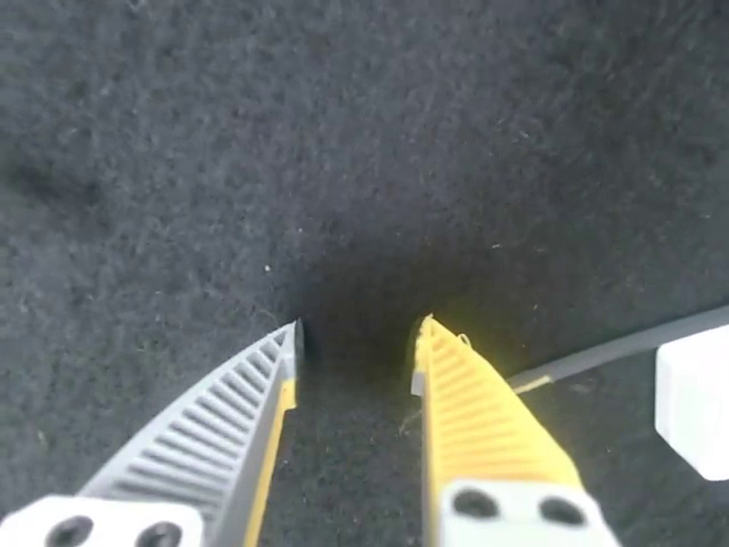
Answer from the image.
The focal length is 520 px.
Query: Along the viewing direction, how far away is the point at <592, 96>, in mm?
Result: 94 mm.
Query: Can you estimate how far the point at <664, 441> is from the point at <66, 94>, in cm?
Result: That's roughly 15.0 cm.
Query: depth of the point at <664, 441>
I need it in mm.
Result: Its depth is about 127 mm.
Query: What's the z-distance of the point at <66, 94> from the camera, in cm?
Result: 9.0 cm.
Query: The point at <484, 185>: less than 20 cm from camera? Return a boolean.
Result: True
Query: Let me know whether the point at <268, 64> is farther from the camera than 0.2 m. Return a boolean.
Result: False
